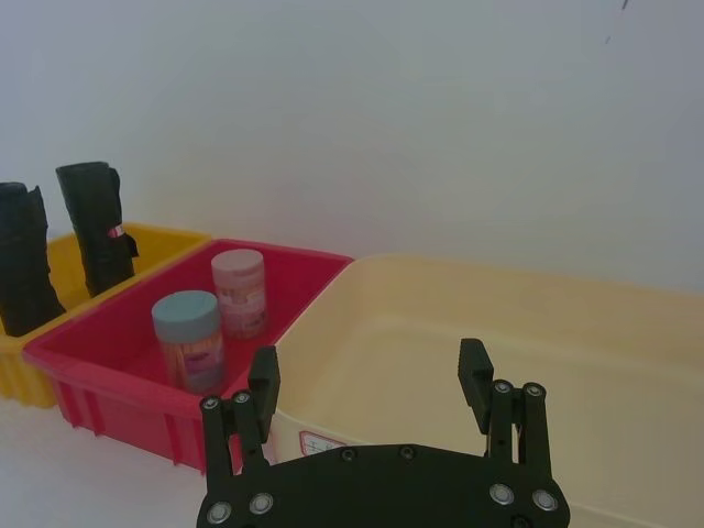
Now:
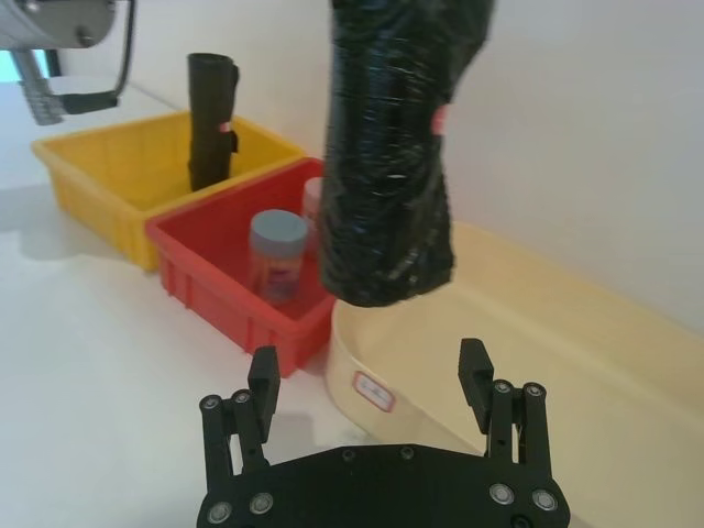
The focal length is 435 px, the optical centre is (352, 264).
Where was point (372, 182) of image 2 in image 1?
moved
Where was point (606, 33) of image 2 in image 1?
[451, 42]
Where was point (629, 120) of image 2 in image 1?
[502, 109]
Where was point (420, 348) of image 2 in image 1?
[382, 394]
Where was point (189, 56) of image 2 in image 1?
[58, 170]
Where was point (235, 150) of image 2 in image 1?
[136, 254]
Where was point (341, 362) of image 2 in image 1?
[280, 427]
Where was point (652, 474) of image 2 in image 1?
[672, 446]
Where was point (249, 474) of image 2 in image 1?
on the gripper
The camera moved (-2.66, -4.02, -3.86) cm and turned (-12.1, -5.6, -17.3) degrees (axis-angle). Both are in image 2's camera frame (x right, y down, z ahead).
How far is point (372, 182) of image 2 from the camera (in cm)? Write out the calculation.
In image 1: it moved, so can't triangulate
Estimated depth ≈ 15.0 cm
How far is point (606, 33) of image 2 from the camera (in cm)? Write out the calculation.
In image 1: (451, 42)
Lens distortion: small
Without the rotation = (451, 42) rotated by (12.1, 5.6, 17.3) degrees = (603, -44)
Disparity in y = -44 - 33 = -77 px
Pixels from centre = -44 - 264 = -308 px
Depth = (focal length × move down - pixels from centre × move ahead) / disparity = (435 × (-4.02) - (-308) × (-3.86)) / (-77) = (-1748.7 - 1188.88) / (-77) = -2937.58 / (-77) = 38.2 cm
